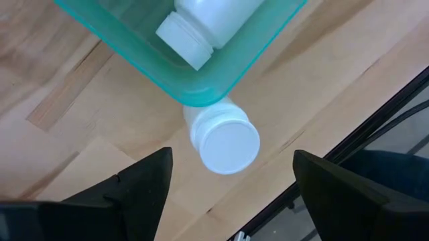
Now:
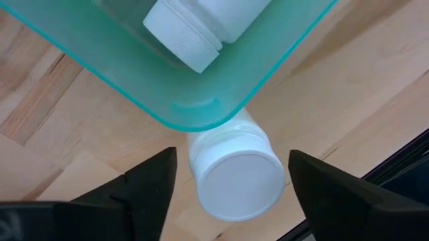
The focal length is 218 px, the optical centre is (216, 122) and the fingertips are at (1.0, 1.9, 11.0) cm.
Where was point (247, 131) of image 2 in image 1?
[231, 110]
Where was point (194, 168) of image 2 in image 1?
[196, 138]
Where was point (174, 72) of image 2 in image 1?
[178, 71]
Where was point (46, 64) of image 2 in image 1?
[71, 64]
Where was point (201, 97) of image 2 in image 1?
[199, 86]
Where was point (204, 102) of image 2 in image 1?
[202, 90]
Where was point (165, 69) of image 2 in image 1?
[171, 68]
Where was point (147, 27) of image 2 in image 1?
[159, 36]
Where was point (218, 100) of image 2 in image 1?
[212, 88]
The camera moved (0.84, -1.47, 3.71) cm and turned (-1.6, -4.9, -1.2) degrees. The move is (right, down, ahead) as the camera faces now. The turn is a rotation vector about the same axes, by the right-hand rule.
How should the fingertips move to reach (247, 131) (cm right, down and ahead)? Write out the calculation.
Match in image 1: (231, 110)
Lens distortion: small
Corrected for the turn = (231, 110) rotated by (1.6, 4.9, 1.2) degrees = (250, 104)
Disparity in y = 104 − 131 = -27 px
Pixels from centre = 104 − 122 = -18 px
Depth = (focal length × move down − pixels from centre × move ahead) / disparity = (218 × (-1.47) − (-18) × 3.71) / (-27) = (-320.46 − (-66.78)) / (-27) = -253.68 / (-27) = 9.4 cm
Right of the camera = (x − centre x) × depth / focal length = (247 − 216) × 9.4 / 218 = 1.3 cm
Down from the camera = (y − centre y) × depth / focal length = (131 − 122) × 9.4 / 218 = 0.4 cm
From the fingertips = (right, down, depth) − fingertips = (1.3, 0.4, 9.4) − (1.0, 1.9, 11.0) = (0.3, -1.5, -1.6) cm
If I closed now, would that point be between the fingertips? no
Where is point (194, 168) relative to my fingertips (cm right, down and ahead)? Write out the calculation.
Match in image 1: (196, 138)
Lens distortion: small
Corrected for the turn = (196, 138) rotated by (1.6, 4.9, 1.2) degrees = (214, 132)
Disparity in y = 132 − 168 = -36 px
Pixels from centre = 132 − 122 = 10 px
Depth = (focal length × move down − pixels from centre × move ahead) / disparity = (218 × (-1.47) − 10 × 3.71) / (-36) = (-320.46 − 37.1) / (-36) = -357.56 / (-36) = 9.9 cm
Right of the camera = (x − centre x) × depth / focal length = (194 − 216) × 9.9 / 218 = -1.0 cm
Down from the camera = (y − centre y) × depth / focal length = (168 − 122) × 9.9 / 218 = 2.1 cm
From the fingertips = (right, down, depth) − fingertips = (-1.0, 2.1, 9.9) − (1.0, 1.9, 11.0) = (-2.0, 0.2, -1.1) cm
If I closed now, would that point be between the fingertips? yes
